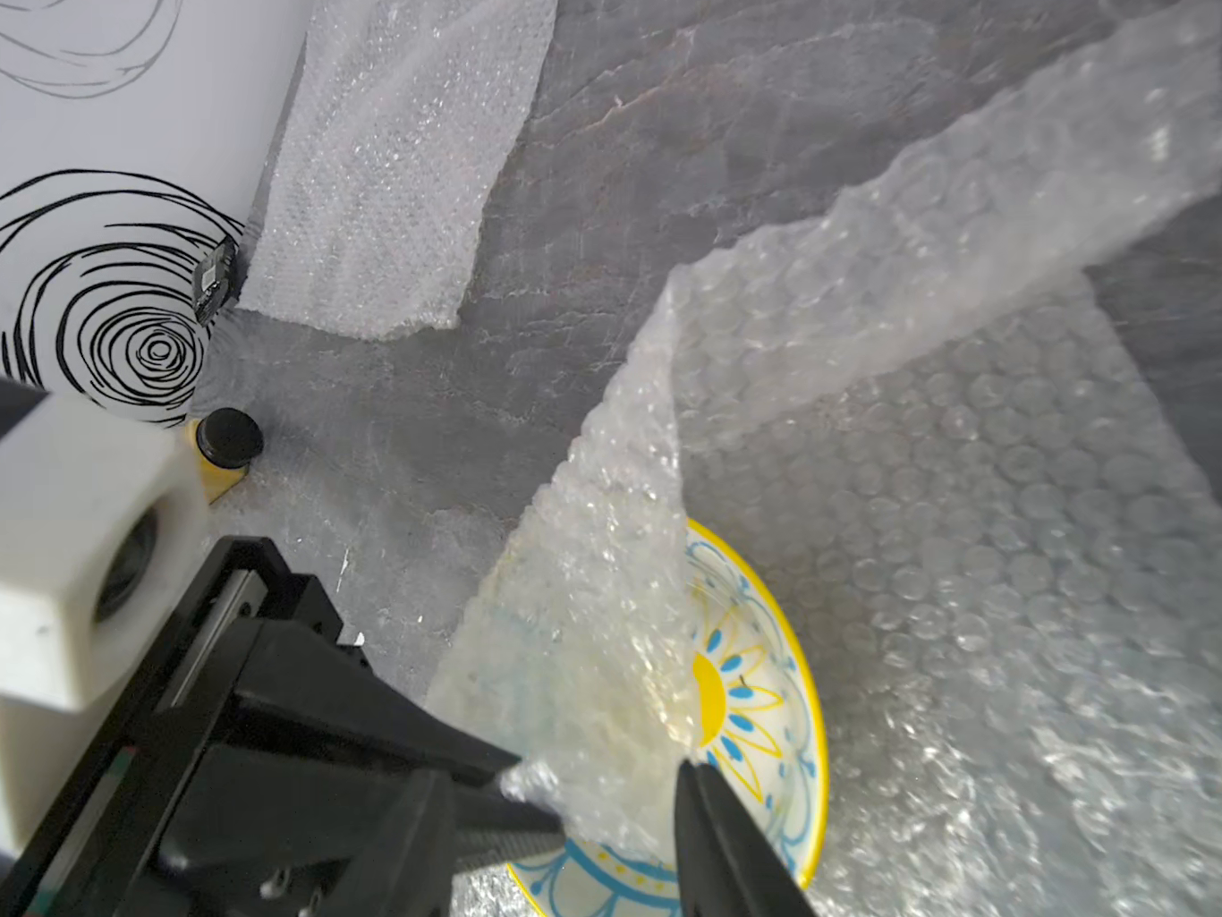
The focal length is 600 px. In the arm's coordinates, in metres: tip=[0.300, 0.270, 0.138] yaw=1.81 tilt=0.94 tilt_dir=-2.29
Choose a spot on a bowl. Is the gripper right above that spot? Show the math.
Bowl: at (606, 896)
Where the gripper would land: (777, 722)
Gap right in the image: about -0.052 m
Gap up in the image: about -0.049 m
Image right, in the arm's axes = (cos(yaw), sin(yaw)) = (cos(1.81), sin(1.81)) = (-0.237, 0.972)
Image up, in the arm's axes = (-sin(yaw), cos(yaw)) = (-0.972, -0.237)
Move = gap right * image right + gap up * image up = -0.052 * (-0.237, 0.972) + (-0.049) * (-0.972, -0.237) = (0.060, -0.039) m
Target = tip + move = (0.300, 0.270) + (0.060, -0.039) = (0.360, 0.231) m
Length of the move = sqrt(0.060^2 + (-0.039)^2) = 0.072 m
Lined up (within 0.02 m)? 0.072 >= 0.02, so no
